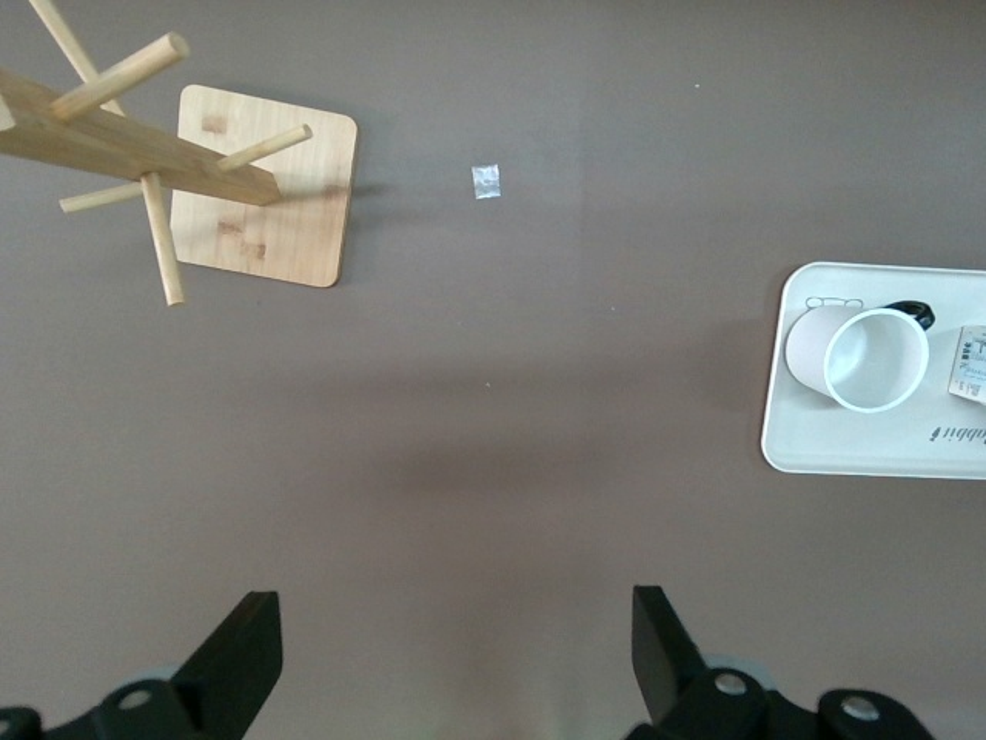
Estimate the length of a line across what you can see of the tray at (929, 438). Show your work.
True span ≈ 22.1 cm
Edge pixels: (872, 475), (880, 266)
Span in the image = √((880 − 872)² + (475 − 266)²) = 209 px
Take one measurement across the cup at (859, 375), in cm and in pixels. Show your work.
True span ≈ 9.7 cm
Edge pixels: (859, 309), (859, 412)
Span in the image = 412 − 309 = 103 px
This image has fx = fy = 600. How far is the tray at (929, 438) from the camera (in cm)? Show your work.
Distance from the camera = focal length × true span / span in the image = 600 × 22.1 / 209 = 63.4 cm
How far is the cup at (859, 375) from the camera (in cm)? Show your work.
Distance from the camera = focal length × true span / span in the image = 600 × 9.7 / 103 = 56.5 cm
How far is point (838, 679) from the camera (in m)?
0.687
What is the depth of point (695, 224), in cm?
58.3
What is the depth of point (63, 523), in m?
0.627
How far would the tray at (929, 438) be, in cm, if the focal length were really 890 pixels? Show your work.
Distance from the camera = focal length × true span / span in the image = 890 × 22.1 / 209 = 94.1 cm
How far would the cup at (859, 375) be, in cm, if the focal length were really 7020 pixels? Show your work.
Distance from the camera = focal length × true span / span in the image = 7020 × 9.7 / 103 = 661.1 cm
